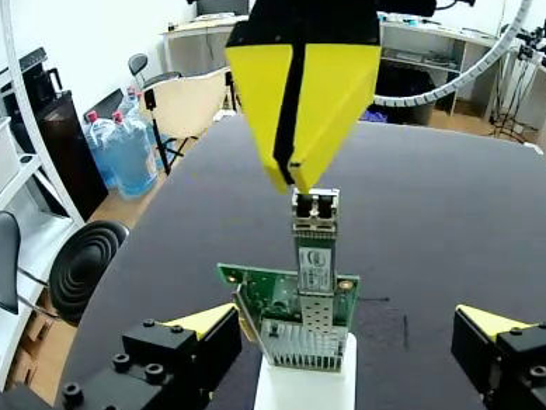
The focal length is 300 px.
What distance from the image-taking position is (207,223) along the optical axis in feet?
1.211

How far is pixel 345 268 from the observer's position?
29.8 cm

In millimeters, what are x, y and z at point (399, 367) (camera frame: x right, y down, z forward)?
(101, 143, 211)

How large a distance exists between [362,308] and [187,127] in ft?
4.345

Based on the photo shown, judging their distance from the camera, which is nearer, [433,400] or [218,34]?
[433,400]

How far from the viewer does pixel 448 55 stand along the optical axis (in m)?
2.065

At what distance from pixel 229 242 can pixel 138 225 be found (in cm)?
14.3

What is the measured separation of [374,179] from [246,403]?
1.079 ft

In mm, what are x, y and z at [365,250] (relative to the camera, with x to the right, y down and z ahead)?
(101, 51, 312)

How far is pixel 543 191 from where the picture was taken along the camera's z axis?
33.8 cm

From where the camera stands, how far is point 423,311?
0.810 ft

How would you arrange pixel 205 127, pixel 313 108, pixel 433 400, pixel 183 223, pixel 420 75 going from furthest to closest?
pixel 420 75, pixel 205 127, pixel 183 223, pixel 433 400, pixel 313 108

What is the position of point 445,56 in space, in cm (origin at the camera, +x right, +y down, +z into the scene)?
(147.5, -136.4, 207.7)

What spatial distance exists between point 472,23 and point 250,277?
2934 millimetres

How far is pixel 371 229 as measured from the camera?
0.333 metres

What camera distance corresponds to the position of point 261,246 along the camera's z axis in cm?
33.4

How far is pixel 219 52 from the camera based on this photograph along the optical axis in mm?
2841

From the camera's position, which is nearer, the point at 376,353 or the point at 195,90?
the point at 376,353

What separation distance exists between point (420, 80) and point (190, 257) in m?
2.493

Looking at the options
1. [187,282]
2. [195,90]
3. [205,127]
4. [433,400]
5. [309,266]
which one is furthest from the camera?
[205,127]

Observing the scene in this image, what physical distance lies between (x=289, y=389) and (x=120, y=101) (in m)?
2.418

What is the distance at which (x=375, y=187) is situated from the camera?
0.388 meters

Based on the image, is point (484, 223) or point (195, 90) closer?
point (484, 223)
